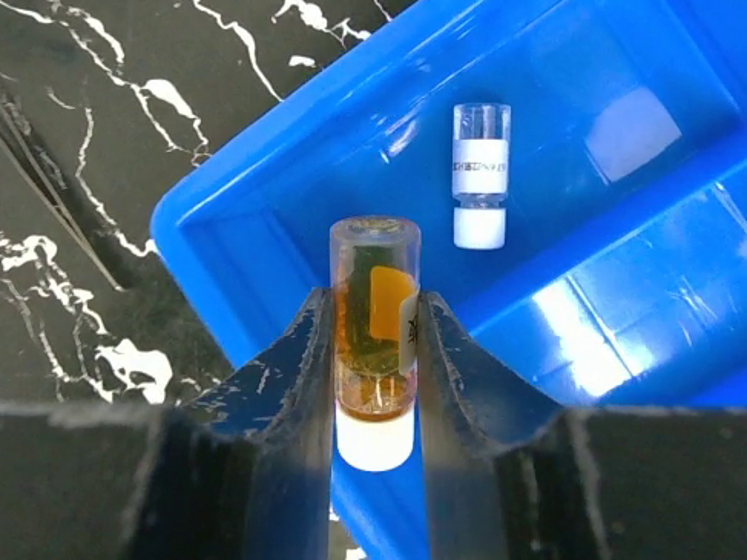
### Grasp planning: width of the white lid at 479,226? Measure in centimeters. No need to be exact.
It's about 2 cm across.

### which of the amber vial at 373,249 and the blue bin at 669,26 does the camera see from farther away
The blue bin is the more distant one.

